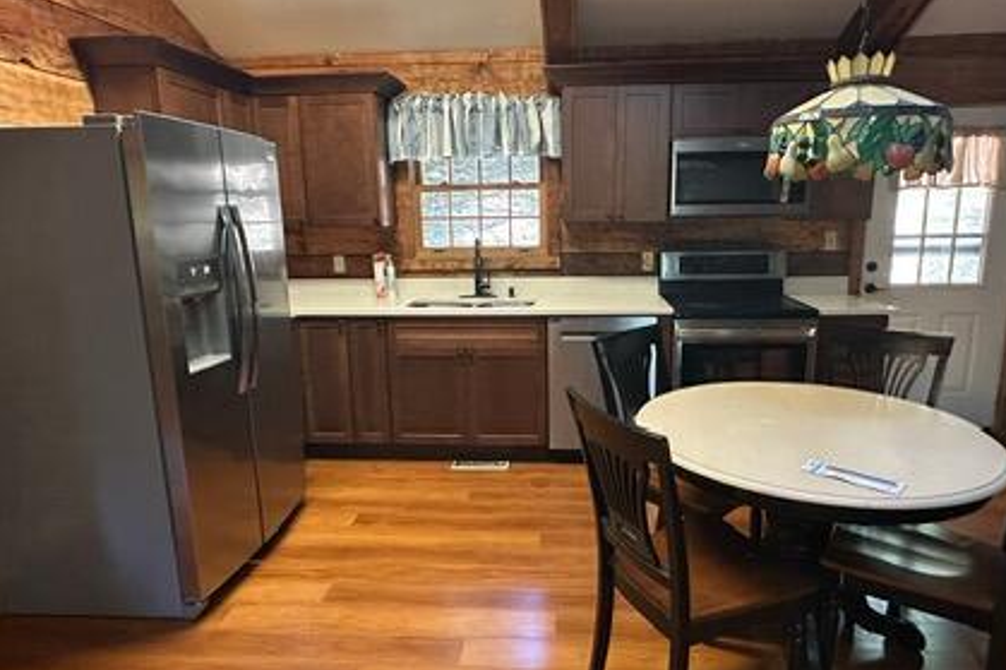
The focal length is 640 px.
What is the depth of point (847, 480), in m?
1.61
